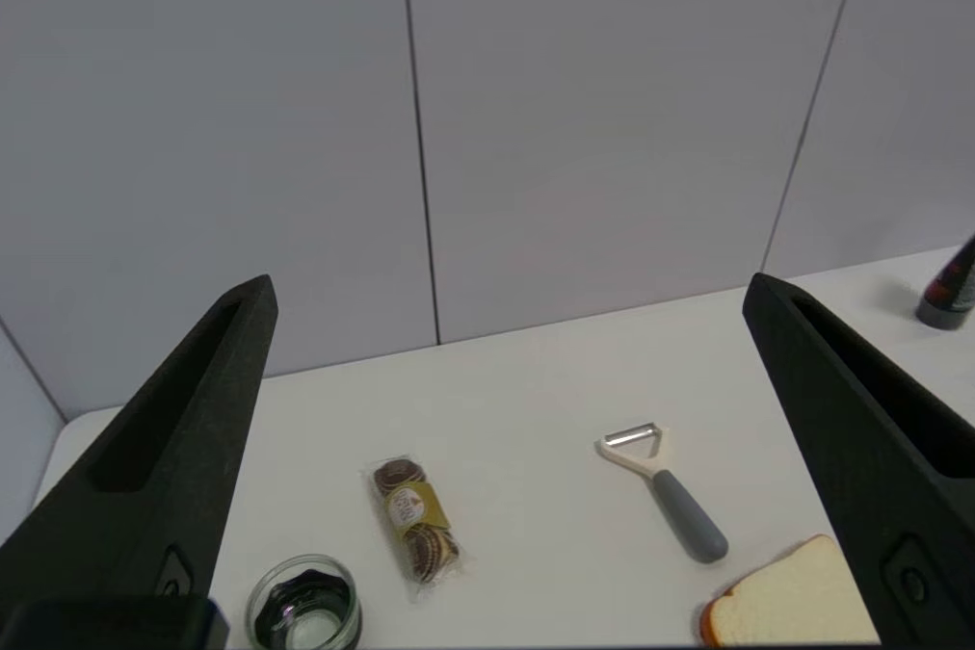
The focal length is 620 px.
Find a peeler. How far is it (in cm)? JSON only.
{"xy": [704, 541], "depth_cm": 48.3}
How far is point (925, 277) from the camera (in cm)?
76.5
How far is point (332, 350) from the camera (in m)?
0.680
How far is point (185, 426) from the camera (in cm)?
8.0
